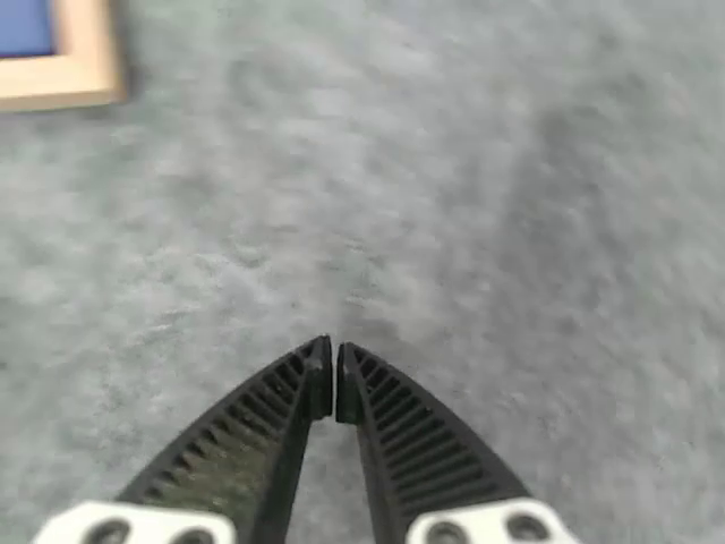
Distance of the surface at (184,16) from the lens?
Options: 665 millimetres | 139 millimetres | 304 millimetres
139 millimetres
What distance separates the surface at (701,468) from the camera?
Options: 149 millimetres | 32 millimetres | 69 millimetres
149 millimetres
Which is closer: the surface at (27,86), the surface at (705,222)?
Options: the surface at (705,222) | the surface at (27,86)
the surface at (27,86)
